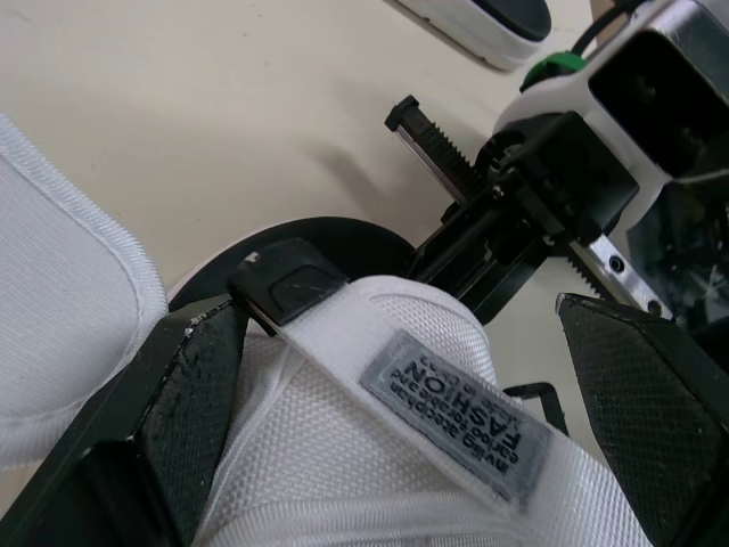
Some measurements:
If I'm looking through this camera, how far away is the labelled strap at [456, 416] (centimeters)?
Around 8.5 centimeters.
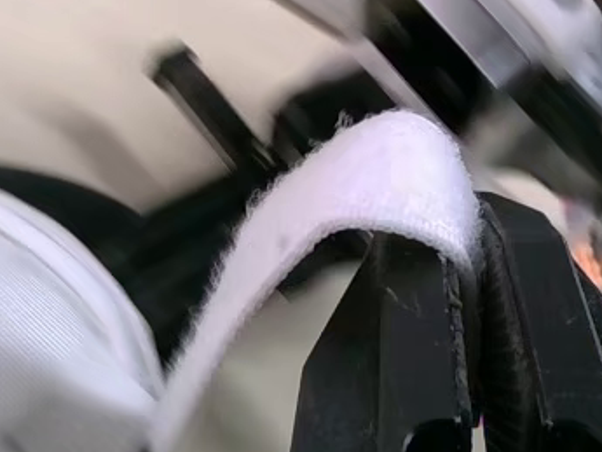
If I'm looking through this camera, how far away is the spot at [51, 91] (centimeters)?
Around 21.9 centimeters.
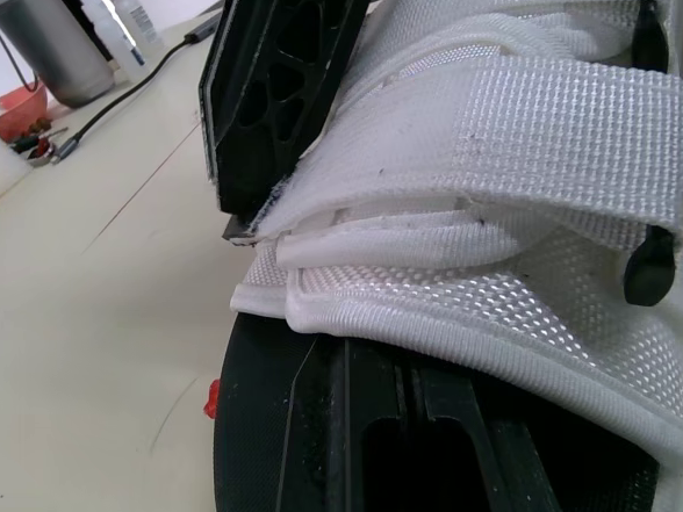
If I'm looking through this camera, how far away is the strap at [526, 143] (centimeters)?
Around 6.2 centimeters.
